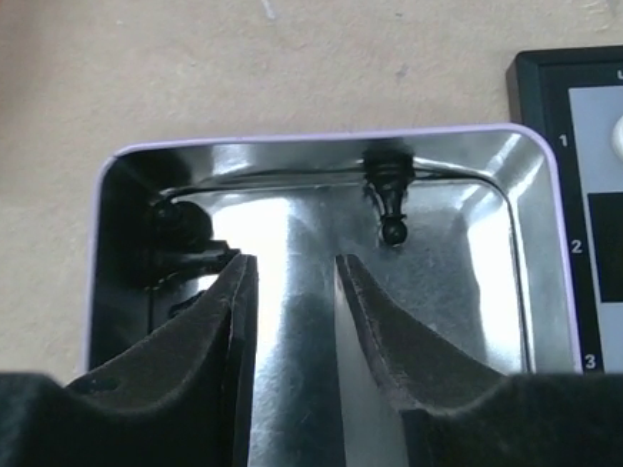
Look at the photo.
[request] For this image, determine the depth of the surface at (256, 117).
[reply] 20.9 cm.
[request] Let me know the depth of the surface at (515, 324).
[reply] 18.3 cm.
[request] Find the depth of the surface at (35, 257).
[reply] 20.5 cm.
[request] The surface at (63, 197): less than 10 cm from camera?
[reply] No.
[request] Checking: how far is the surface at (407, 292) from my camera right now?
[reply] 19.1 cm.
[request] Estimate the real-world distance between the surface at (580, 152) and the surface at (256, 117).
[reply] 10.2 cm.
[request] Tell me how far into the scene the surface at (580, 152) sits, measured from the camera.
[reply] 18.1 cm.
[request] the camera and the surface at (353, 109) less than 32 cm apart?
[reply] Yes.
